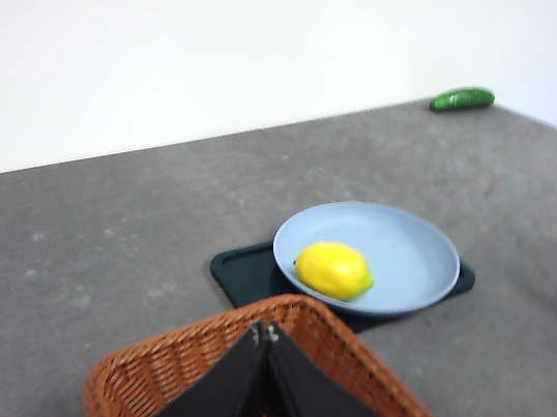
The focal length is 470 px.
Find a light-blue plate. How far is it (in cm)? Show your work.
Position in the image: (412, 257)
Edges: (275, 258), (459, 258)
Span in pixels = 459 - 275 = 184 px
Physical span ≈ 20.7 cm
Depth = focal length × physical span / span in pixels = 470 × 20.7 / 184 = 52.9 cm
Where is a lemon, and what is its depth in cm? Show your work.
Position in the image: (333, 268)
Edges: (302, 252), (371, 287)
Span in pixels = √((371 - 302)² + (287 - 252)²) = 77 px
Physical span ≈ 7.7 cm
Depth = focal length × physical span / span in pixels = 470 × 7.7 / 77 = 47.0 cm
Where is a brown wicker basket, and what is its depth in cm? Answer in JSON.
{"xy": [143, 376], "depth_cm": 34.8}
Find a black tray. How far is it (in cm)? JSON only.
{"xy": [248, 275], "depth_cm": 52.1}
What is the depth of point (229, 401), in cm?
8.8
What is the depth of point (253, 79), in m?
0.830
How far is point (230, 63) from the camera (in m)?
0.793
